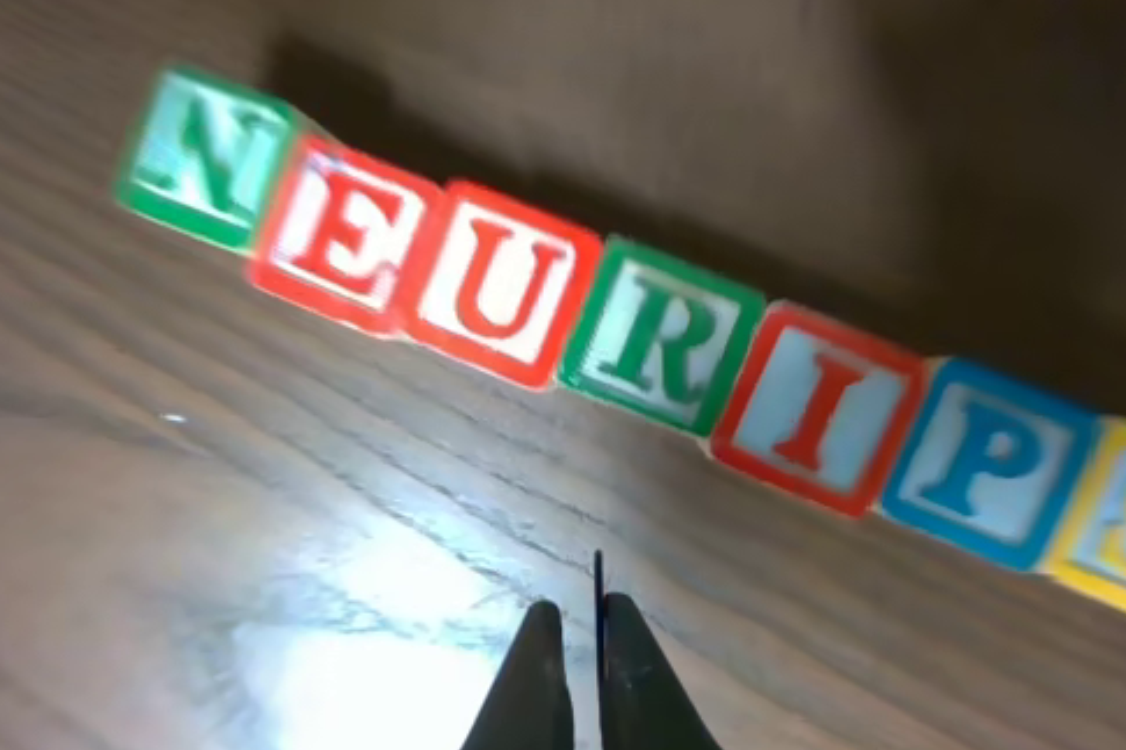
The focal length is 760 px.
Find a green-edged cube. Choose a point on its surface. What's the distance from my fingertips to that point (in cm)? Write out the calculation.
Where the fingertips would meet: at (562, 668), depth ≈ 9.5 cm
Green-edged cube: at (655, 349), depth ≈ 13.4 cm
Ahead = object depth - fingertip depth = 13.4 - 9.5 = 3.9 cm
Right of the fingertips ≈ 1.6 cm
Down from the fingertips ≈ -4.2 cm
Straight-line distance = √(ahead² + right² + down²) = √(3.9² + 1.6² + (-4.2)²) = 6.0 cm
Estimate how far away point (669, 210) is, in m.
0.162
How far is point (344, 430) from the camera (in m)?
0.171
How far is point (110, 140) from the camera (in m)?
0.174
